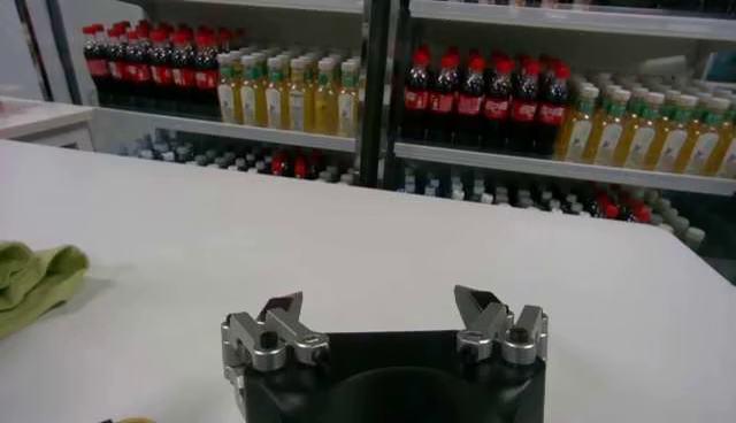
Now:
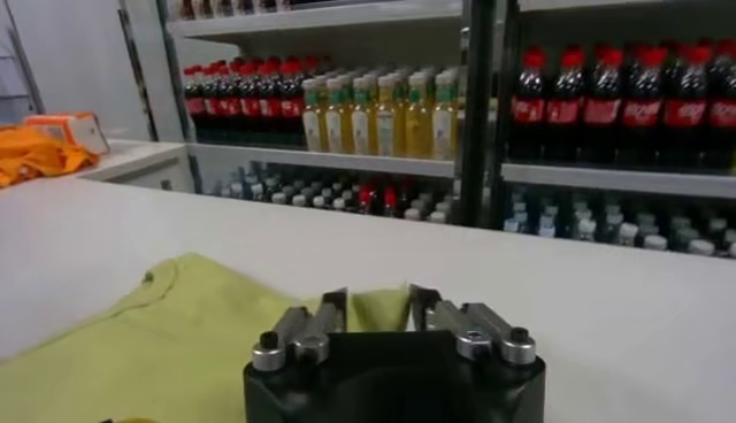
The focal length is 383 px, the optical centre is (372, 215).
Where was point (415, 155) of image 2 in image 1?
[323, 132]
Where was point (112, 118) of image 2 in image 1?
out of view
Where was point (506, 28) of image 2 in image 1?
[399, 29]
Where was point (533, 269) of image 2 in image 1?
[401, 213]
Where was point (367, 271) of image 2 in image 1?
[288, 214]
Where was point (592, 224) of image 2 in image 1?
[462, 194]
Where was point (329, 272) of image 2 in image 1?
[259, 215]
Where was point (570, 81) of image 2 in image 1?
[448, 78]
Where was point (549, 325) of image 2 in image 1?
[405, 243]
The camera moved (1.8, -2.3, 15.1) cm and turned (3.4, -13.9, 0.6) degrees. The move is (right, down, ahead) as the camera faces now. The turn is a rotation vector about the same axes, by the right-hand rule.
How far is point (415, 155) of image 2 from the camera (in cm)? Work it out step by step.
Match in image 1: (323, 132)
Lens distortion: small
With the camera's turn undone = (323, 132) rotated by (-3.4, 13.9, -0.6) degrees = (416, 156)
Shift in x = 416 − 415 = 1 px, too small to triangulate
Depth ≈ 96.5 cm
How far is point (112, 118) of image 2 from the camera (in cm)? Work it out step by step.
Match in image 1: out of view, so can't triangulate
Depth ≈ 219.8 cm
